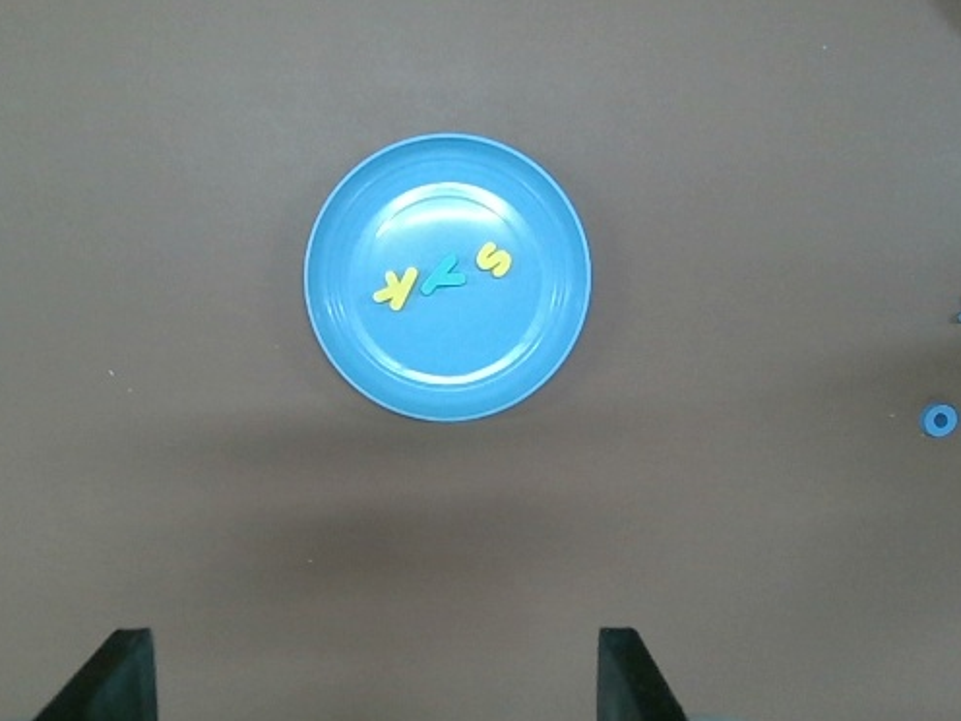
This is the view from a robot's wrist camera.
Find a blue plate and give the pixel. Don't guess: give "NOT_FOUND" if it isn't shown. column 450, row 276
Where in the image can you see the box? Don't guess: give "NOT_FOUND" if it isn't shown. NOT_FOUND
